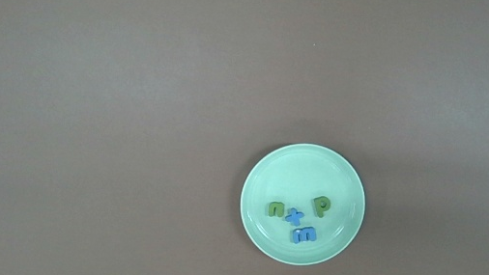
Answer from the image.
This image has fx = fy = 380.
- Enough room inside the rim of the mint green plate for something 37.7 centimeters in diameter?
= no
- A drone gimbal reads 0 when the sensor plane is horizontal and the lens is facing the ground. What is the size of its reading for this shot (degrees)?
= 4
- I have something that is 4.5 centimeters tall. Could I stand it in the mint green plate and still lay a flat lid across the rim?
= no
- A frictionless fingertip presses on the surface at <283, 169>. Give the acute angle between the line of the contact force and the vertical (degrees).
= 2
